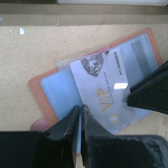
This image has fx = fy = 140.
distance camera to the reddish-brown card holder seen at <51, 94>:
0.15 metres
distance between the spot at <56, 6> and the reddish-brown card holder seen at <51, 94>:
0.10 metres
nearer the camera, the spot at <139, 63> or the spot at <21, 94>:
the spot at <21, 94>
camera proximity the spot at <56, 6> vs the spot at <158, 49>:
the spot at <56, 6>
camera range to the spot at <35, 11>:
0.14 metres
measured depth of the spot at <144, 46>:
0.17 metres
Distance (the spot at <158, 49>, the spot at <21, 94>):
0.18 metres
